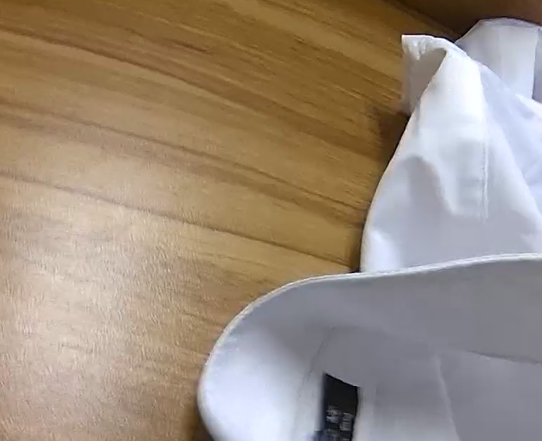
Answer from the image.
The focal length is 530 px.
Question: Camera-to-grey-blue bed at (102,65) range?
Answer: I don't see a grey-blue bed.

